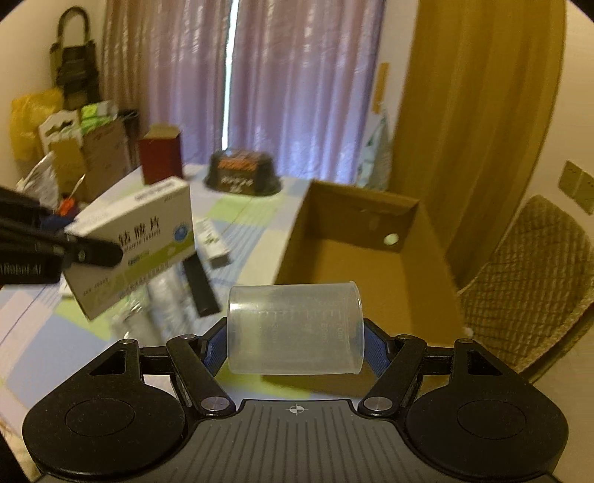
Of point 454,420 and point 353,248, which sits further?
point 353,248

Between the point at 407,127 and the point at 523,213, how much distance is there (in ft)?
1.42

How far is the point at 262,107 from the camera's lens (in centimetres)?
144.8

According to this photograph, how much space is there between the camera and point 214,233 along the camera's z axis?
51.1cm

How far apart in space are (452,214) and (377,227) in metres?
0.44

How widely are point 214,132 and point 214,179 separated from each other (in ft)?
3.51

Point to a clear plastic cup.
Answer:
[294, 328]

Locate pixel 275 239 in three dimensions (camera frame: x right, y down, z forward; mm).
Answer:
(-42, -37, 558)

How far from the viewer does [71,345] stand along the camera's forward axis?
0.30 m

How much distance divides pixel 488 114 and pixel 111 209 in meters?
0.87

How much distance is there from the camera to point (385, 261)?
0.54 m

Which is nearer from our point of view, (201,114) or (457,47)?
(457,47)

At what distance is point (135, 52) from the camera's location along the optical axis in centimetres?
123.7

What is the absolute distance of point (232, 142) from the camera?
62.35 inches

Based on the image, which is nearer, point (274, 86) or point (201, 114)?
point (274, 86)

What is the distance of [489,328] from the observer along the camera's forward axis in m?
0.66

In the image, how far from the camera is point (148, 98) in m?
1.41

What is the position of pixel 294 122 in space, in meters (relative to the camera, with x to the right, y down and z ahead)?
(-0.012, -0.781, 1.482)
